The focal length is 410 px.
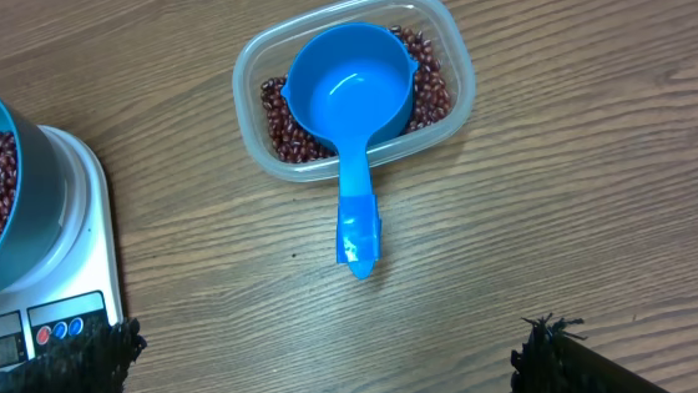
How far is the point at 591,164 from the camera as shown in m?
0.319

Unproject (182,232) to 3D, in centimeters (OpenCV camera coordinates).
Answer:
(-14.2, 3.1, 33.7)

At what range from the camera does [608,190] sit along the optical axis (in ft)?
1.031

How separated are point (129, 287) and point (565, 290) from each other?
0.346 metres

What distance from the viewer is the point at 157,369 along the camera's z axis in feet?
1.036

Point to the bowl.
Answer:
[9, 212]

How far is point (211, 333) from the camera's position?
1.043ft

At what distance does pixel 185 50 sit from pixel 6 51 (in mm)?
196

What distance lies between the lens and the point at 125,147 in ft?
1.175

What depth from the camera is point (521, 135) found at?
12.94 inches

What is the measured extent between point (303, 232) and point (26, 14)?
1.231ft

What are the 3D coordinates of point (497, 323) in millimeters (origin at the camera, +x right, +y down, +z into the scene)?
(109, 94, 302)

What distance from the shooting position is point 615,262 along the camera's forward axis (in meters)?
0.303

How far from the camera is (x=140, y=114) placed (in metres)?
0.364

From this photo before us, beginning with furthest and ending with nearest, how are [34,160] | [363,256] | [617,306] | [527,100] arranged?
1. [527,100]
2. [617,306]
3. [34,160]
4. [363,256]

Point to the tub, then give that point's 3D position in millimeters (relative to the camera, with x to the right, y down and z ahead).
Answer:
(458, 61), at (73, -90, 274)

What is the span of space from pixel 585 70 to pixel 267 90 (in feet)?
0.842

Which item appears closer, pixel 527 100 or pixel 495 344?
pixel 495 344

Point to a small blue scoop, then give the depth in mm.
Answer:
(352, 94), 316 mm
